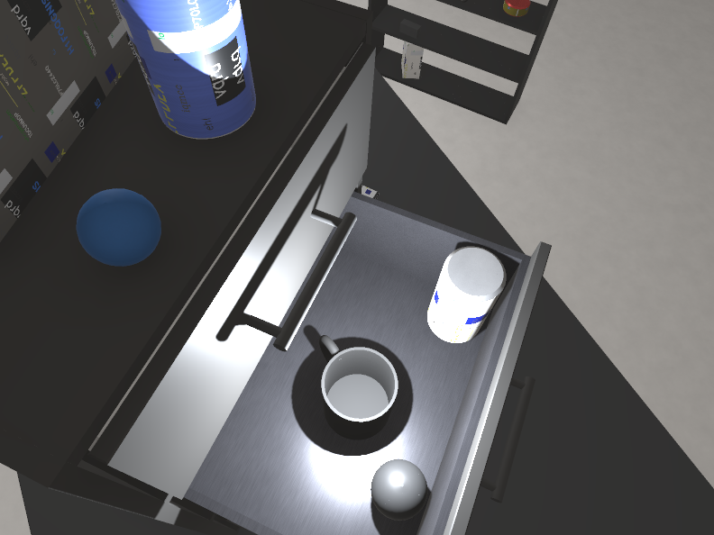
> The ball at (398, 489) vs the mug at (356, 390), which is nearer the lens?
ball
> the depth at the spot at pixel (238, 508) (cm)? Number only.
54.6
> Let me check the distance from the can at (465, 294) to the mug at (356, 390). In cm, please. Number only.
17.1
